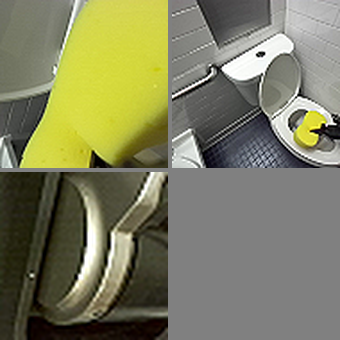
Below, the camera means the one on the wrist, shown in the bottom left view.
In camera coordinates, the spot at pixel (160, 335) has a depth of 319 mm.
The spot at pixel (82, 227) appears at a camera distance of 175 mm.
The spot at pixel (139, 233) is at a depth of 173 mm.
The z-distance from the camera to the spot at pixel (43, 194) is 189 mm.
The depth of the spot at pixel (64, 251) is 187 mm.
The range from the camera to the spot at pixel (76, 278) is 174 mm.
